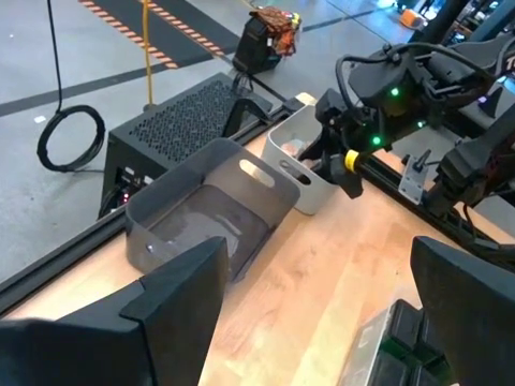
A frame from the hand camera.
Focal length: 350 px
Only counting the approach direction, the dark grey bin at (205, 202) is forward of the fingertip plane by 36 cm.
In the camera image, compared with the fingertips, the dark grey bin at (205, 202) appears higher.
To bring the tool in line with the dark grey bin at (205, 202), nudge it left.
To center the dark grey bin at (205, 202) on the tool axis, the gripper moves 12 cm left and 12 cm down.
